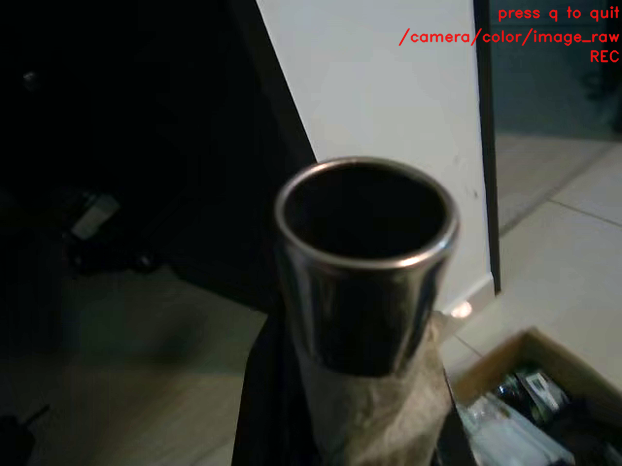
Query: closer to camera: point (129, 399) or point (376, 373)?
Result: Point (376, 373).
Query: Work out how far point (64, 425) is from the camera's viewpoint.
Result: 852 mm.
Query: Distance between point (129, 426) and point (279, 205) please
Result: 923 mm.
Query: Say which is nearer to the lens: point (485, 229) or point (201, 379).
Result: Point (485, 229).
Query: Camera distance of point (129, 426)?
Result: 804 mm.
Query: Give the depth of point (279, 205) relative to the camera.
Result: 63 mm.
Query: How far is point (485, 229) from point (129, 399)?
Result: 813 mm.
